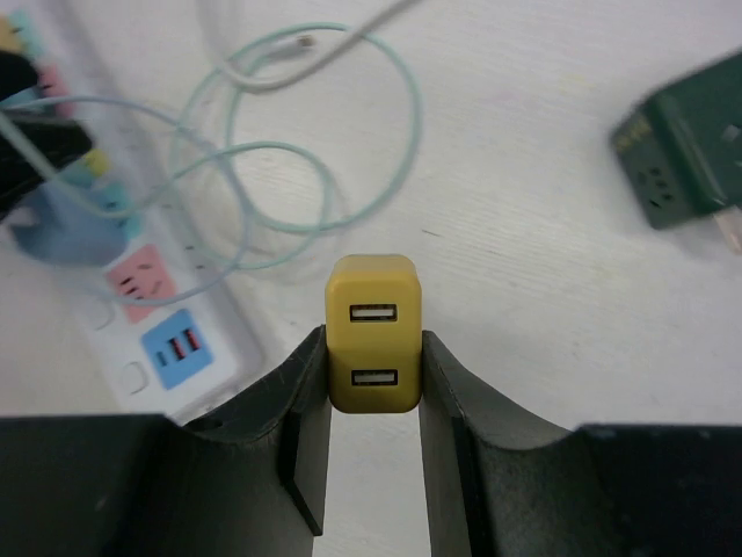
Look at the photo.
Which lies nearer to the arm's fingertips, the strip @ <162, 331> or the yellow two-port USB plug @ <373, 337>?
The yellow two-port USB plug.
